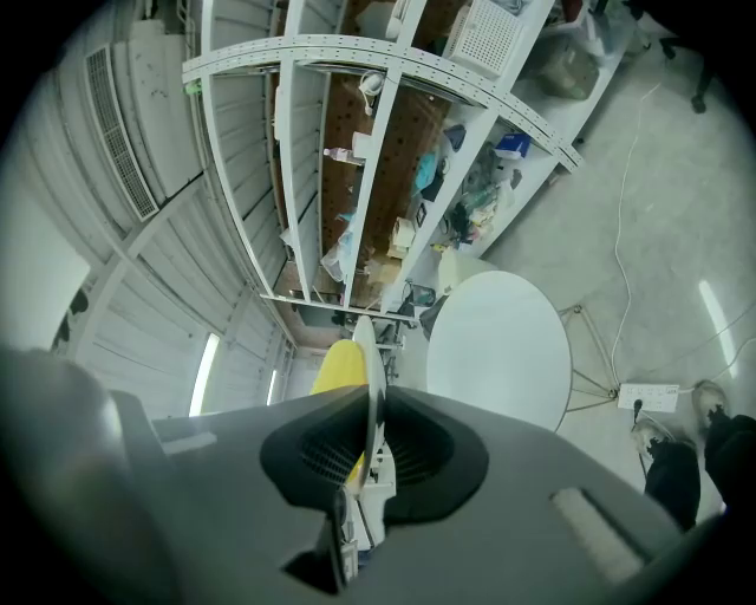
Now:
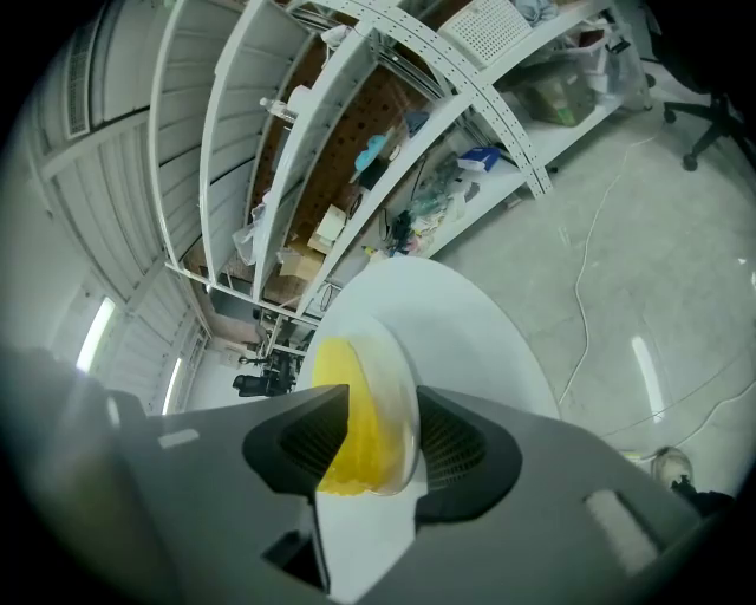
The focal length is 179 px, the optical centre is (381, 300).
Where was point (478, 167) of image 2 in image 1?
[516, 156]
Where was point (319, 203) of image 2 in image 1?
[380, 216]
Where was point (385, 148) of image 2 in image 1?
[438, 166]
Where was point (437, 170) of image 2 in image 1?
[479, 162]
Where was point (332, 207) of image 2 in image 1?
[400, 219]
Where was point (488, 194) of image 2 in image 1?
[530, 178]
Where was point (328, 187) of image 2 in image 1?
[386, 200]
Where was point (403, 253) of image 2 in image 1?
[467, 243]
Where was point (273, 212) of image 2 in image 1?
[359, 235]
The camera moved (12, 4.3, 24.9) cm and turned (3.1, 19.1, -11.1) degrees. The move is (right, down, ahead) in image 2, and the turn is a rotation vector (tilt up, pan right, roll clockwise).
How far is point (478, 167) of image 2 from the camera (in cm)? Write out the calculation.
In image 1: (516, 156)
Lens distortion: too large to triangulate
Depth: about 72.0 cm
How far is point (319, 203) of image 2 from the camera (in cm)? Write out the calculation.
In image 1: (380, 216)
Lens distortion: too large to triangulate
Depth: about 130.0 cm
